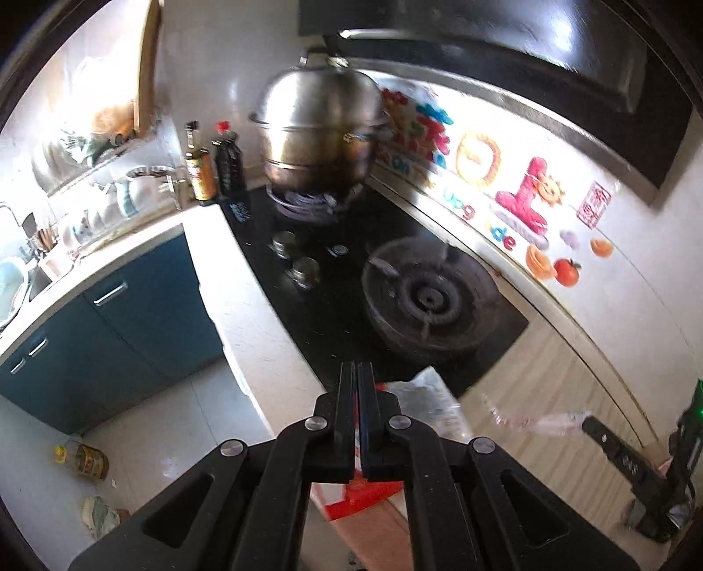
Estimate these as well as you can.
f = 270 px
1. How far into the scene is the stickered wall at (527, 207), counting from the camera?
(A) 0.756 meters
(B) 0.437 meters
(B)
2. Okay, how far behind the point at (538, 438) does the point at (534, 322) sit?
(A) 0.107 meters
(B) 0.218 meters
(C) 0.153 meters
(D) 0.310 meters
(C)
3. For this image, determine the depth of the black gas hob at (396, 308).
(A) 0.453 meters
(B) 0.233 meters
(A)
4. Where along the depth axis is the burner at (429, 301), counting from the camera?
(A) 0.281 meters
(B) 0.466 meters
(B)
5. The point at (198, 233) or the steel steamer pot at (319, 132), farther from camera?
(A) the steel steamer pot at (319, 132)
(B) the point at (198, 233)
(B)
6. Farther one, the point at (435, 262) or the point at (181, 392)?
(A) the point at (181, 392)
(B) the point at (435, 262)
(A)
